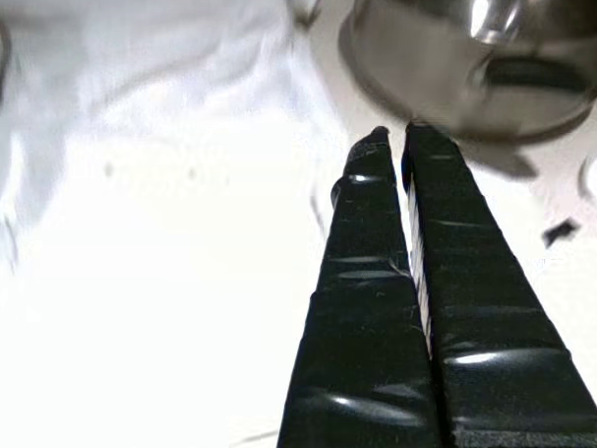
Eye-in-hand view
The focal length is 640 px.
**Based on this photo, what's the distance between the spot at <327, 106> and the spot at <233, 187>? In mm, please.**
128 millimetres.

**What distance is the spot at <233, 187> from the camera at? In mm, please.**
475 millimetres.

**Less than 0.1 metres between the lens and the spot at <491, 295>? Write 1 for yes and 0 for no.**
1

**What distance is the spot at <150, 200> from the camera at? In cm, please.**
46.5 centimetres.

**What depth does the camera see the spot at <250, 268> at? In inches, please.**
16.9 inches.

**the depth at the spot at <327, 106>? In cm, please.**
54.9 centimetres.

